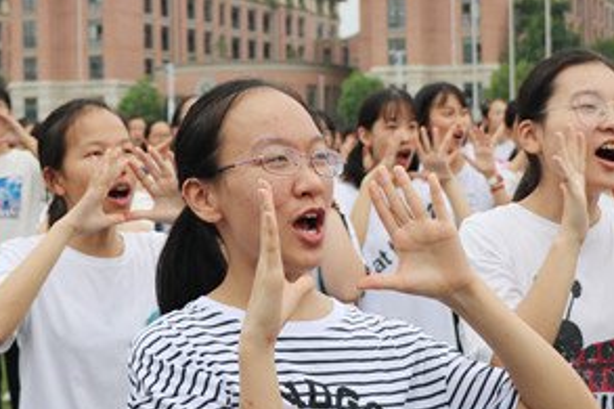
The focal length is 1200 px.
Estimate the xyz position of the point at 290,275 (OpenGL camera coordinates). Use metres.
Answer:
(-0.03, -0.12, -2.07)

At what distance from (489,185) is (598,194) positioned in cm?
331

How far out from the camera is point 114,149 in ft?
11.7

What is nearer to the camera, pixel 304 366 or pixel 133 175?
pixel 304 366

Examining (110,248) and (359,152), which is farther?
(359,152)

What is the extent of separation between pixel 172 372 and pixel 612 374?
136cm

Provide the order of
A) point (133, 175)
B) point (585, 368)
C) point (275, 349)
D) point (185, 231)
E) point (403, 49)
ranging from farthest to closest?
1. point (403, 49)
2. point (133, 175)
3. point (585, 368)
4. point (185, 231)
5. point (275, 349)

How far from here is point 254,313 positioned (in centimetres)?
178

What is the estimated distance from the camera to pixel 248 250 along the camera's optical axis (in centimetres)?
213

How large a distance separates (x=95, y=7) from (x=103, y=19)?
1082 mm

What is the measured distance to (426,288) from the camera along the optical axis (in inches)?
83.0

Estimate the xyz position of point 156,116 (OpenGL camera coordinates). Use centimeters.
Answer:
(-850, 495, -6741)

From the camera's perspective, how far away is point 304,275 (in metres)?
2.07

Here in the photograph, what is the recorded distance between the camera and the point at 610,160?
3103 mm

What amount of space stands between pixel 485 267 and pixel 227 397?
1.18 metres

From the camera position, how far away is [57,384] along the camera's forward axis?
139 inches

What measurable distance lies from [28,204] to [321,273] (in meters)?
3.83

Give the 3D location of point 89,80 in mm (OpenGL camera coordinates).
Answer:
(-14347, 8134, -78648)

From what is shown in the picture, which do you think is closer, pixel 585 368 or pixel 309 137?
pixel 309 137

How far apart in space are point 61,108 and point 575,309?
191cm

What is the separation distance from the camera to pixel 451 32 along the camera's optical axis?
7059 centimetres

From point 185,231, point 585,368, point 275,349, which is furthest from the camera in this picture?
point 585,368

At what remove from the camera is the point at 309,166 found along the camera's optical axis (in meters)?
2.10
